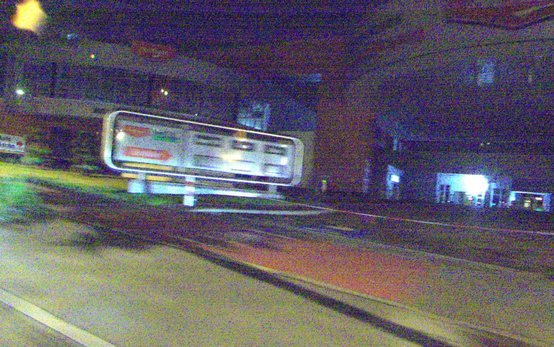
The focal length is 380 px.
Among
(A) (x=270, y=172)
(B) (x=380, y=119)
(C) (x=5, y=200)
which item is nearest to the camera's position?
(C) (x=5, y=200)

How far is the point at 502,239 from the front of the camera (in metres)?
11.4

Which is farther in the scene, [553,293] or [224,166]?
[224,166]

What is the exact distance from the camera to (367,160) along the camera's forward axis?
42.1m

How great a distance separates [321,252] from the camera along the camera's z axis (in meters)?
7.42

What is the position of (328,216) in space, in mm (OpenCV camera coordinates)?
(1880, 1483, 13603)

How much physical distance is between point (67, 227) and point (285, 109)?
4245 cm

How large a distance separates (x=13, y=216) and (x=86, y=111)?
31.1 meters

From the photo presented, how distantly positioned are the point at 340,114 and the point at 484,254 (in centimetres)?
3541

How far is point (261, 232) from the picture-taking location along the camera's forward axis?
9.07 m

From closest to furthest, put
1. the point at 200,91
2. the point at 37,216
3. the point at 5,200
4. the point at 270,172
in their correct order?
the point at 37,216 → the point at 5,200 → the point at 270,172 → the point at 200,91

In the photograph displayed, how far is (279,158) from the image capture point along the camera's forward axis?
1694 cm

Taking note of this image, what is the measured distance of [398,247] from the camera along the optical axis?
8844 mm

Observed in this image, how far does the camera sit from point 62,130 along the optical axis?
4267 centimetres

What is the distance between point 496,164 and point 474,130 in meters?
5.12

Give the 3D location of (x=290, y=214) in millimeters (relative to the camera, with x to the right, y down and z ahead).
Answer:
(482, 1360, 12844)

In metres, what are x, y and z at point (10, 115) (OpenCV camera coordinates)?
(-26.34, -5.47, 38.13)

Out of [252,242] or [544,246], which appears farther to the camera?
[544,246]

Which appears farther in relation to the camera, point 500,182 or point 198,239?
point 500,182

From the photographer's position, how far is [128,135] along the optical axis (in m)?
14.3

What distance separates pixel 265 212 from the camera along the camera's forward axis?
492 inches

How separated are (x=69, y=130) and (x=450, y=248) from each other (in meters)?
44.5

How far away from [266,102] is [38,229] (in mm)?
38739
